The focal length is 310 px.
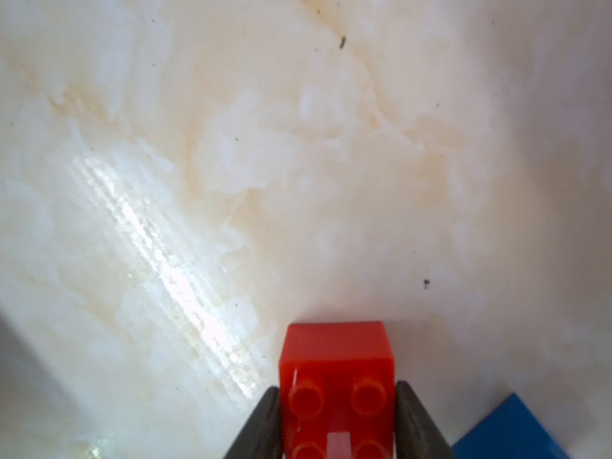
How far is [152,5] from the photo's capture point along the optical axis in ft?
0.303

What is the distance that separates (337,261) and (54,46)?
0.329 feet

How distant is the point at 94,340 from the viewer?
11.0 cm

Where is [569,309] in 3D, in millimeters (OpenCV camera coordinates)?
(91, 26, 96)

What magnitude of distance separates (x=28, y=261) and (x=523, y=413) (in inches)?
6.47

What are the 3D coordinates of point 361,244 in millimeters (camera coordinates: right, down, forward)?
(19, 4, 98)

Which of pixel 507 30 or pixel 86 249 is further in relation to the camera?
pixel 86 249

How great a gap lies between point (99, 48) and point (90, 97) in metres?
0.013

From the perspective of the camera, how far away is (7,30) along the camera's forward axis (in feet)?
0.317

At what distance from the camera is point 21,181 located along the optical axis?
0.104m

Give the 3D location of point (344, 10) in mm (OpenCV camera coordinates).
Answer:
(12, -59, 88)

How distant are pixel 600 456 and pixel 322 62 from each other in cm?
16.3

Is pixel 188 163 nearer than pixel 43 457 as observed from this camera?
Yes

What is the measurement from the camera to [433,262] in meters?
0.097

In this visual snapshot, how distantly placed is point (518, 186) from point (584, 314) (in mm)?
49

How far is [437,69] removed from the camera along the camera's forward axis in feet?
0.289

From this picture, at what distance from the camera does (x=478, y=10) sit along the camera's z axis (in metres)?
0.085

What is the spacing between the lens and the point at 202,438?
113 mm

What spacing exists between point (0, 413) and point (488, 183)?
0.179 m

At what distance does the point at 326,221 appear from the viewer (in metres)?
0.098
